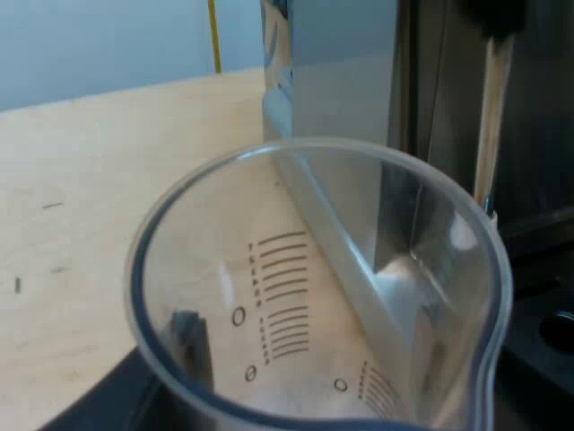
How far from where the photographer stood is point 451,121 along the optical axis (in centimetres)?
19.4

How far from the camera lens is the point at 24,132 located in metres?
0.42

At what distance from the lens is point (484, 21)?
160mm

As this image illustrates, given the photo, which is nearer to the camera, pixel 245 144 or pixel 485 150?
pixel 485 150

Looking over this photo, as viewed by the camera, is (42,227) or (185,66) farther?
(185,66)

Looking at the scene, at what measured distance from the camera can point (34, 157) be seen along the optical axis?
400 mm

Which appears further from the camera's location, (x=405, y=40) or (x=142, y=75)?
(x=142, y=75)

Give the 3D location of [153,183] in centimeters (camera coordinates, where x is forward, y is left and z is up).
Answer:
(37.4, 9.6, 3.1)

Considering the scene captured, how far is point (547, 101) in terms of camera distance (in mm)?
210

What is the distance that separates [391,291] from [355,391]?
1.09 inches

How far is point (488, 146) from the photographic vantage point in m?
0.18

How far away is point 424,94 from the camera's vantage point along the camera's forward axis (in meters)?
0.19

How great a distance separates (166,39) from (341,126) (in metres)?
0.74

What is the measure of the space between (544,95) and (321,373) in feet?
0.46

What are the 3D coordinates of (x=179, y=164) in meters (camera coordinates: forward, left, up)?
(0.389, 0.082, 0.046)

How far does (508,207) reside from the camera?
0.24 metres

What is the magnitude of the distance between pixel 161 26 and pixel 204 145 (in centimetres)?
56.0

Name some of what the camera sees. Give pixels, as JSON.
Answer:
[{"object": "clear measuring glass", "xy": [314, 287]}]
